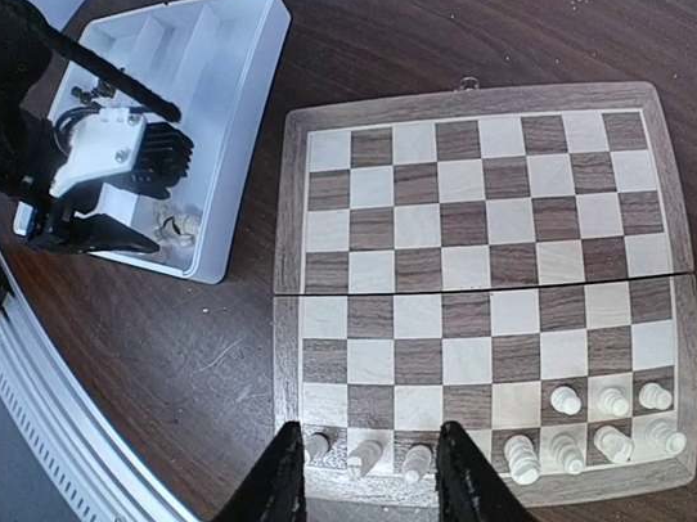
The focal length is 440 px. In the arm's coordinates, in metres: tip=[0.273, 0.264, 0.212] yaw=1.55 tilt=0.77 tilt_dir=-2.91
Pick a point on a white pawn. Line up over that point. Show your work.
White pawn: at (653, 396)
Where the gripper would land: (438, 385)
Gap right in the picture ≈ 0.135 m
Gap up in the picture ≈ -0.021 m
Picture right, in the arm's axes = (cos(yaw), sin(yaw)) = (cos(1.55), sin(1.55)) = (0.021, 1.000)
Picture up, in the arm's axes = (-sin(yaw), cos(yaw)) = (-1.000, 0.021)
Move = gap right * picture right + gap up * picture up = 0.135 * (0.021, 1.000) + (-0.021) * (-1.000, 0.021) = (0.024, 0.135) m
Target = tip + move = (0.273, 0.264) + (0.024, 0.135) = (0.297, 0.399) m
Length of the move = sqrt(0.024^2 + 0.135^2) = 0.137 m
Lined up to begin with (within 0.02 m)? 0.137 >= 0.02, so no
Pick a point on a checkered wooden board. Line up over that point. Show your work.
Checkered wooden board: at (533, 203)
Where the gripper would land: (438, 385)
Gap right in the picture ≈ 0.069 m
Gap up in the picture ≈ 0.111 m
Picture right, in the arm's axes = (cos(yaw), sin(yaw)) = (cos(1.55), sin(1.55)) = (0.021, 1.000)
Picture up, in the arm's axes = (-sin(yaw), cos(yaw)) = (-1.000, 0.021)
Move = gap right * picture right + gap up * picture up = 0.069 * (0.021, 1.000) + 0.111 * (-1.000, 0.021) = (-0.110, 0.071) m
Target = tip + move = (0.273, 0.264) + (-0.110, 0.071) = (0.163, 0.335) m
Length of the move = sqrt((-0.110)^2 + 0.071^2) = 0.131 m
Lined up to begin with (within 0.02 m)? 0.131 >= 0.02, so no
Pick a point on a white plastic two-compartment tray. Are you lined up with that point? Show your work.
White plastic two-compartment tray: at (205, 52)
Where the gripper would land: (438, 385)
Gap right in the picture ≈ -0.207 m
Gap up in the picture ≈ 0.304 m
Picture right, in the arm's axes = (cos(yaw), sin(yaw)) = (cos(1.55), sin(1.55)) = (0.021, 1.000)
Picture up, in the arm's axes = (-sin(yaw), cos(yaw)) = (-1.000, 0.021)
Move = gap right * picture right + gap up * picture up = -0.207 * (0.021, 1.000) + 0.304 * (-1.000, 0.021) = (-0.308, -0.201) m
Target = tip + move = (0.273, 0.264) + (-0.308, -0.201) = (-0.035, 0.063) m
Length of the move = sqrt((-0.308)^2 + (-0.201)^2) = 0.368 m
Lined up (within 0.02 m)? 0.368 >= 0.02, so no
